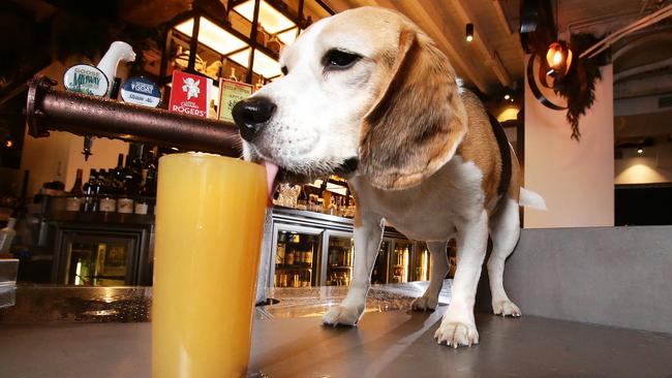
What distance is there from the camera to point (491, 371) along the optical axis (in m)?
0.57

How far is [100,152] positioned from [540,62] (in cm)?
472

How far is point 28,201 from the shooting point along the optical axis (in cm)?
568

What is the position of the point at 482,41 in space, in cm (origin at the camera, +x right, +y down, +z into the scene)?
(164, -165, 472)

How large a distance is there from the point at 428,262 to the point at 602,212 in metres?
2.27

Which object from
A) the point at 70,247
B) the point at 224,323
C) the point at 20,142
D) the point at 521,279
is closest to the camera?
the point at 224,323

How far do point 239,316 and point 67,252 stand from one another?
305 centimetres

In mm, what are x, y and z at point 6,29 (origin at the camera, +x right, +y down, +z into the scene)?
(-3618, -1755, 4625)

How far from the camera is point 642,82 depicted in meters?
5.28

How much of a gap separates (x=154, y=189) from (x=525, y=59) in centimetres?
430

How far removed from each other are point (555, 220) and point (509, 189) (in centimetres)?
374

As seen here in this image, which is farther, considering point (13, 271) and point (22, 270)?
point (22, 270)

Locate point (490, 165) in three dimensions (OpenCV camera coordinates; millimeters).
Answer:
(407, -61, 1107)

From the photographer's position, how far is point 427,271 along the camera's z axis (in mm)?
5855

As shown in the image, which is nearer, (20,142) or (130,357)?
(130,357)

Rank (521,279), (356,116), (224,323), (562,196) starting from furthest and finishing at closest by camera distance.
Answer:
(562,196) > (521,279) > (356,116) > (224,323)

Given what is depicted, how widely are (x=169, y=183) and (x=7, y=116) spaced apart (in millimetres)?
7409

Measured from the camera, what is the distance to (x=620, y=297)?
3.55 ft

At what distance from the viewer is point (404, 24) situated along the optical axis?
3.06 feet

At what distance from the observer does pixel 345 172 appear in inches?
32.5

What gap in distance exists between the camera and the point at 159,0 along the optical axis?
12.6 feet

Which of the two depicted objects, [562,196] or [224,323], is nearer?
[224,323]

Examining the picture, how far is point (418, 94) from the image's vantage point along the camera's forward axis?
2.64ft
